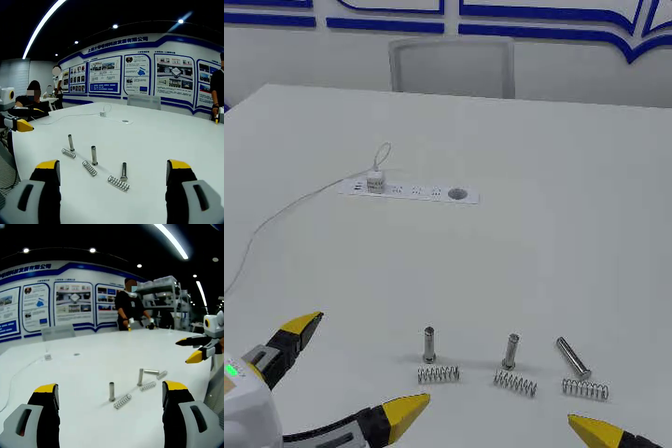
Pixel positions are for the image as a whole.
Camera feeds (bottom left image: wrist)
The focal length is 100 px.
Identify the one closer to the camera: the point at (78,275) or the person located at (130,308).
person located at (130,308)
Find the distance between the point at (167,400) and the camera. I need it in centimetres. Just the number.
6.7
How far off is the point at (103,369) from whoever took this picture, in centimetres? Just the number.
37.8
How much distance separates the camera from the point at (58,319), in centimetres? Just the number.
192.6
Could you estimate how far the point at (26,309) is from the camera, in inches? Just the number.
57.0
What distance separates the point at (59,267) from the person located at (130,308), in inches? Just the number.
75.7
